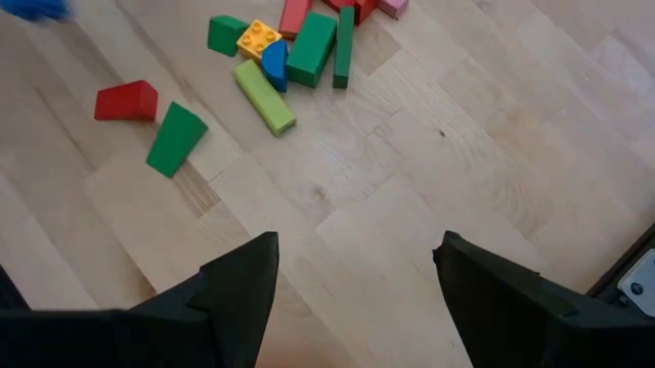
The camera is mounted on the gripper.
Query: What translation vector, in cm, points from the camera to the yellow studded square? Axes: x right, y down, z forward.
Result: (-6.7, -14.6, 31.7)
